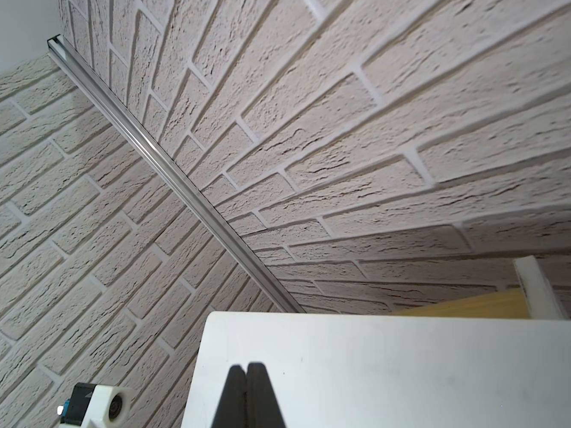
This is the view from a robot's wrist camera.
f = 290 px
- point (x=160, y=227) distance to camera: 0.632 m.
- viewer distance to point (x=273, y=272): 0.714 m.
- Euclidean point (x=478, y=77)–point (x=278, y=133): 0.219 m.
- point (x=131, y=65) depth: 0.487 m.
